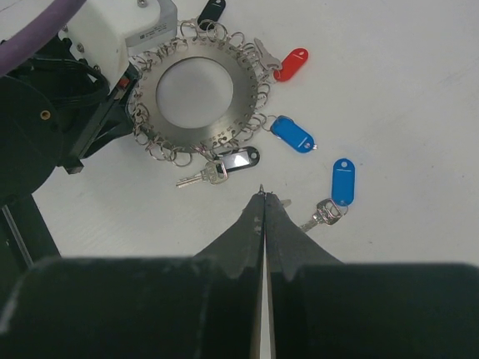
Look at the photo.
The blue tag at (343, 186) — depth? Approx. 32.3 cm.
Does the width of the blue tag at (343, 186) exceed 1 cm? Yep.
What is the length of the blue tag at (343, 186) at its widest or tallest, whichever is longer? Approx. 4.9 cm.
